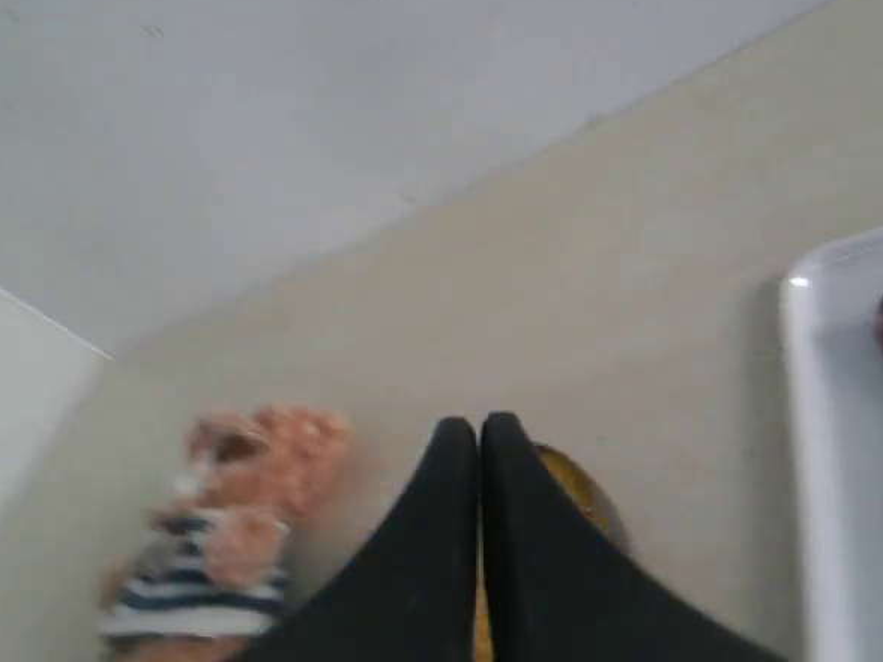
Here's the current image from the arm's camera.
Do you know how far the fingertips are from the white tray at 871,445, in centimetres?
Distance is 31.3 cm.
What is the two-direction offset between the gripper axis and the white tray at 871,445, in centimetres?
It's 19.6 cm right and 13.4 cm down.
